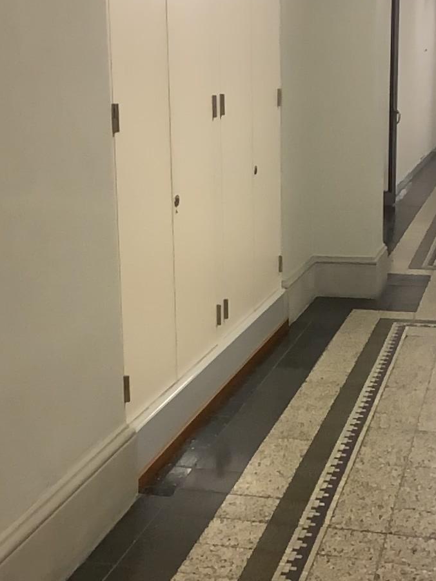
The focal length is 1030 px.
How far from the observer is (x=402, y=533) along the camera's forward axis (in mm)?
3421

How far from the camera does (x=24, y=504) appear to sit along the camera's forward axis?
3007mm

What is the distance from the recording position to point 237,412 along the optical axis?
468 centimetres

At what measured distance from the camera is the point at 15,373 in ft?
9.48

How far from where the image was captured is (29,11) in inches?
114

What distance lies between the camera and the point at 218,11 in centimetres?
466

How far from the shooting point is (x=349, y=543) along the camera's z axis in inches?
133
